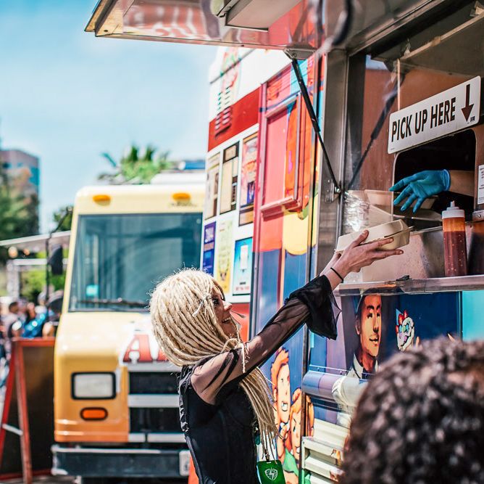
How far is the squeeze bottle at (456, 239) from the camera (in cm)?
287.3
